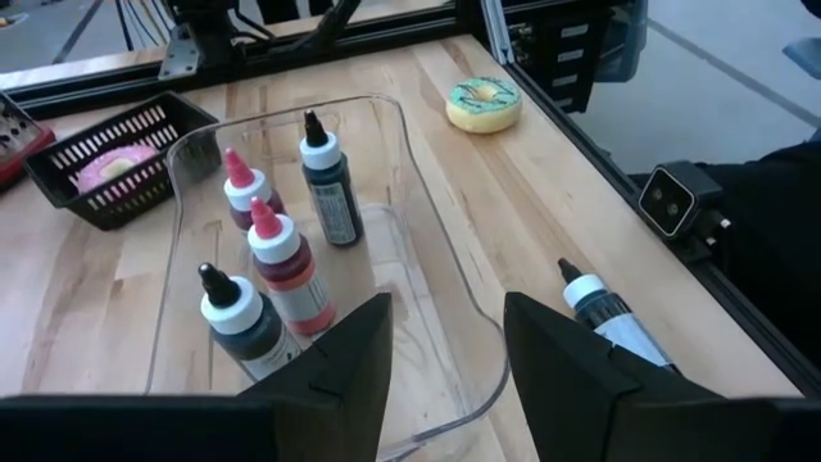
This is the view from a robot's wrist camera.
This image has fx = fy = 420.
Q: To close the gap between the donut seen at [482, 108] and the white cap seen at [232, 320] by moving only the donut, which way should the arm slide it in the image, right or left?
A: left
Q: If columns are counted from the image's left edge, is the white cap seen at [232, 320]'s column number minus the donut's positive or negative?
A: negative
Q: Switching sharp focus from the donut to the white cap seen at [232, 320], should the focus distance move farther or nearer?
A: nearer
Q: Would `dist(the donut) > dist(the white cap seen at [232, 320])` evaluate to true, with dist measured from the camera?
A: yes
